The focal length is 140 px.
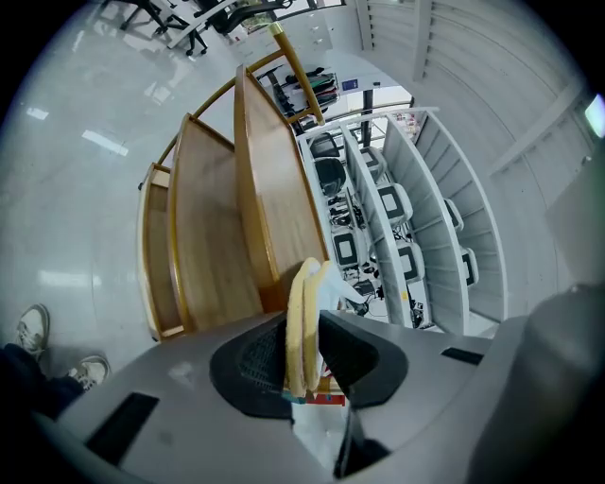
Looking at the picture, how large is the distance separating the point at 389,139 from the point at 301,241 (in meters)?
1.52

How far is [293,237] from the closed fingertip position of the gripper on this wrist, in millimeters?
152

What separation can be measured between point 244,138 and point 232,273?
0.33m

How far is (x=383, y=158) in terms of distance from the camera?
1.08 meters

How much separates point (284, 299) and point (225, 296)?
270 mm

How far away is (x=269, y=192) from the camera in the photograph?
211mm

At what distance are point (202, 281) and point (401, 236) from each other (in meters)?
1.21

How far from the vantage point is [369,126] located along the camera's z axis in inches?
170.02

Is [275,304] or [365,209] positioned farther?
[365,209]

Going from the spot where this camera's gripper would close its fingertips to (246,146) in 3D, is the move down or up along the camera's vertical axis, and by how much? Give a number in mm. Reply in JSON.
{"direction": "up", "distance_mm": 172}

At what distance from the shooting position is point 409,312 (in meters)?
0.70

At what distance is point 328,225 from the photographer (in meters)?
1.12

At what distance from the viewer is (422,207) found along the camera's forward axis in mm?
995

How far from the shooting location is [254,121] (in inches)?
8.85

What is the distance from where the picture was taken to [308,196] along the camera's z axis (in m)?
0.43

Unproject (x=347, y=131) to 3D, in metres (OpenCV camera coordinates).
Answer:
(0.337, -0.894, 0.969)

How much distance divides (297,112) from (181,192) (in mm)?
4800

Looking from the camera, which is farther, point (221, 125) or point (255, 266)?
point (221, 125)

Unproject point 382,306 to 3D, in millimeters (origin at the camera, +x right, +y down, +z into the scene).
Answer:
(840, 710, 1389)

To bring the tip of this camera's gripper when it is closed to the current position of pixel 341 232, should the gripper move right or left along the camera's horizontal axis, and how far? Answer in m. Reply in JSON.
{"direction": "right", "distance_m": 0.266}

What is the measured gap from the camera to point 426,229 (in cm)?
99.9

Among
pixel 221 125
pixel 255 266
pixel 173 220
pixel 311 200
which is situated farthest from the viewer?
pixel 221 125

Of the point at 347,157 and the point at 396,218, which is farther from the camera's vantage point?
the point at 347,157

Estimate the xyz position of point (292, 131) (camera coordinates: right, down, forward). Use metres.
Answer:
(-0.050, -0.424, 0.471)

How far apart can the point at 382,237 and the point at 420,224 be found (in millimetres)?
463

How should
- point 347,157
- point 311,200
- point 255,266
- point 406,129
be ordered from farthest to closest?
point 347,157
point 406,129
point 311,200
point 255,266

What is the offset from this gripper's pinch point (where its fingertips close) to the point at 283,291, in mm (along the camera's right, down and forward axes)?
(-30, -6, 23)
